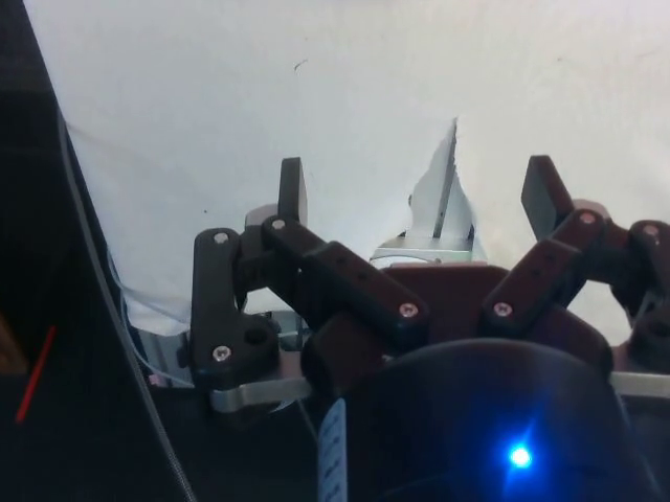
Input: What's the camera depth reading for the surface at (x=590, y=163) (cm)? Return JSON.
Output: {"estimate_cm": 63.7}
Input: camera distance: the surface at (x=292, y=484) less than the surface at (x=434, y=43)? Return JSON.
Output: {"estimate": false}
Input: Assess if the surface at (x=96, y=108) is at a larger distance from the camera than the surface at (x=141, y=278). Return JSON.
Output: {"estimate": false}
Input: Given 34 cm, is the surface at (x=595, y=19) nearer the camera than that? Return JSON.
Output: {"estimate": false}
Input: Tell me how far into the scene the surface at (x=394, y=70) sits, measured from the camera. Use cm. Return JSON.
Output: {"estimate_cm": 56.7}
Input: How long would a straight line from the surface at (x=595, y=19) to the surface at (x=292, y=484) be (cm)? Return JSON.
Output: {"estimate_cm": 73.2}
